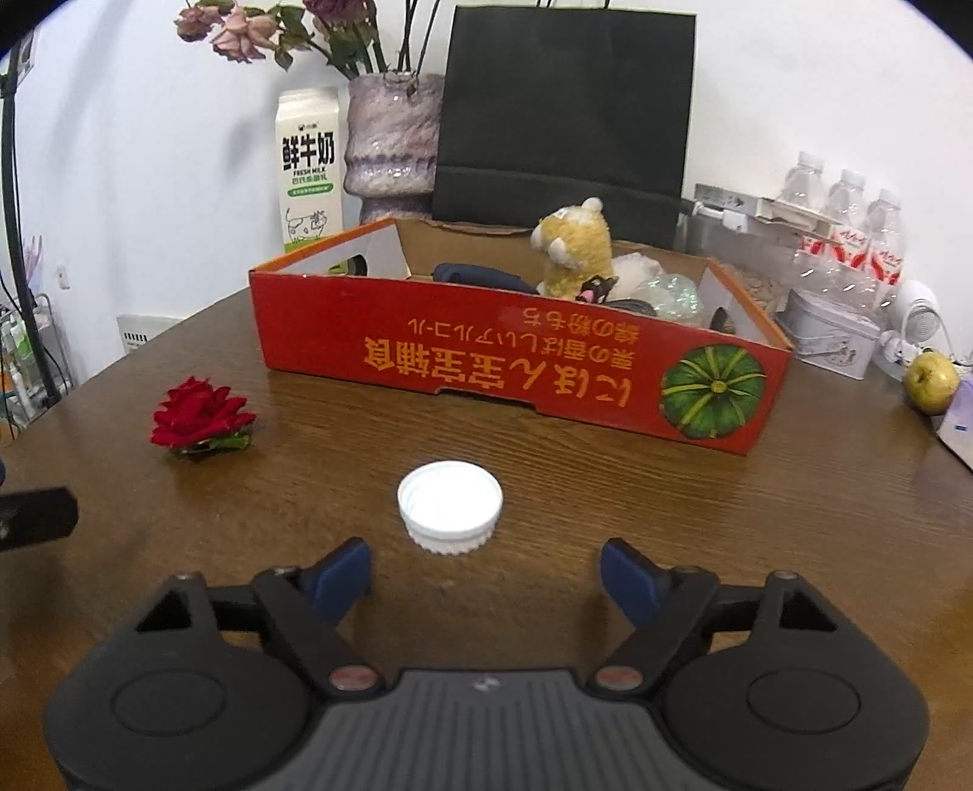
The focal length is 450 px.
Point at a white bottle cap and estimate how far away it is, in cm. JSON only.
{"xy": [450, 515], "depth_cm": 16.9}
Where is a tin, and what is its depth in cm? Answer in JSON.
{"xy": [831, 338], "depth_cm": 35.3}
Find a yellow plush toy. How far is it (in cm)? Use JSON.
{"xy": [572, 250], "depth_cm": 30.7}
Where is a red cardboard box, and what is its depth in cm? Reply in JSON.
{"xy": [517, 372], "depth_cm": 24.2}
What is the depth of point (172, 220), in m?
0.661
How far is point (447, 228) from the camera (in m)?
0.420
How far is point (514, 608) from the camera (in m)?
0.154
